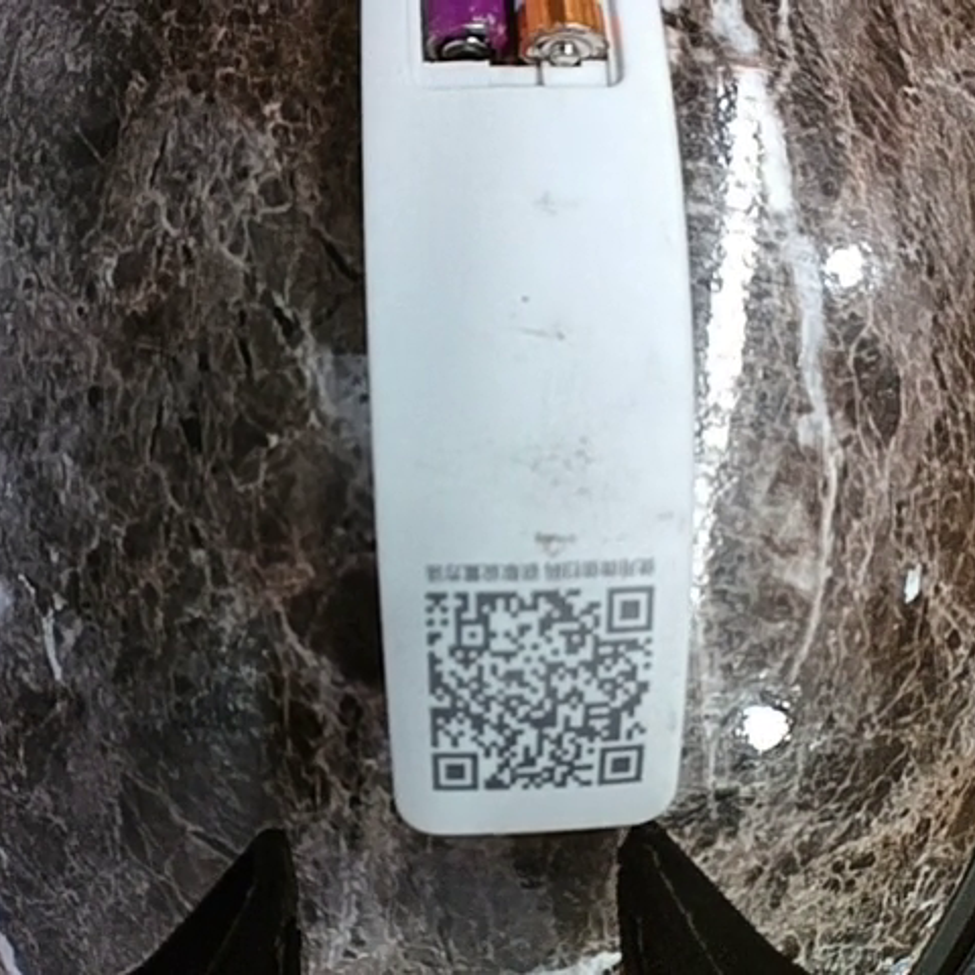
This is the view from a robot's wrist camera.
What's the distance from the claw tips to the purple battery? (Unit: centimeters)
10.9
